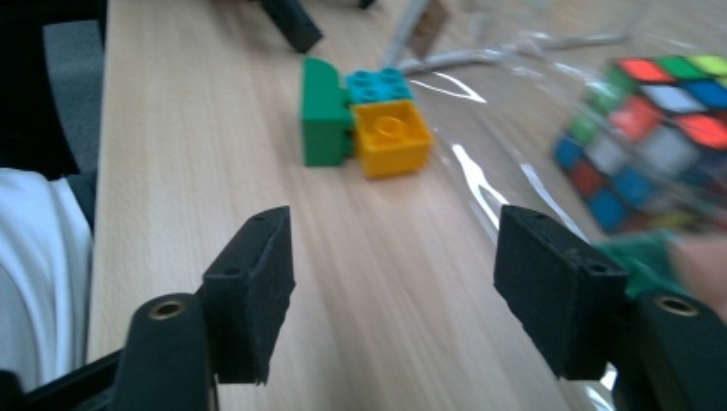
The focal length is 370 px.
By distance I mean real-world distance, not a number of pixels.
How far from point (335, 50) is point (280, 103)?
0.221 ft

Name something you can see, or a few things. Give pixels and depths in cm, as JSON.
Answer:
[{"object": "cube", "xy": [650, 129], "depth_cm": 14.2}, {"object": "green brick", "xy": [323, 110], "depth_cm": 16.5}]

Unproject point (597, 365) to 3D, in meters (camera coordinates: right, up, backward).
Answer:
(0.045, -0.031, -0.071)

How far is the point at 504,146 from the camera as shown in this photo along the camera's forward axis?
0.204m

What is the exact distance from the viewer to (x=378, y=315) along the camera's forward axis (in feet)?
0.471

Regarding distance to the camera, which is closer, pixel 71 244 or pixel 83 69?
pixel 71 244

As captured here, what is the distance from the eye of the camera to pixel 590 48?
0.270m

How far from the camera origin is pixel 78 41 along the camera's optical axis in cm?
126.6

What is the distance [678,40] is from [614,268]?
322mm

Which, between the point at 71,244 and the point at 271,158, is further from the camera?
the point at 71,244

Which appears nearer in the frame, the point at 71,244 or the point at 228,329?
the point at 228,329

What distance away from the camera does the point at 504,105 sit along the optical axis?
22.5 centimetres

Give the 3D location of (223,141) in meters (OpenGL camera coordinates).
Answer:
(-0.073, 0.034, -0.195)

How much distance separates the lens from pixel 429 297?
0.489 feet

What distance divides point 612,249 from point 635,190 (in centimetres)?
2.7

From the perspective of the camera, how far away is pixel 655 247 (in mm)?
134

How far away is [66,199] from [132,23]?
129 millimetres

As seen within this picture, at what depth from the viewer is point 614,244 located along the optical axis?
14.9 cm
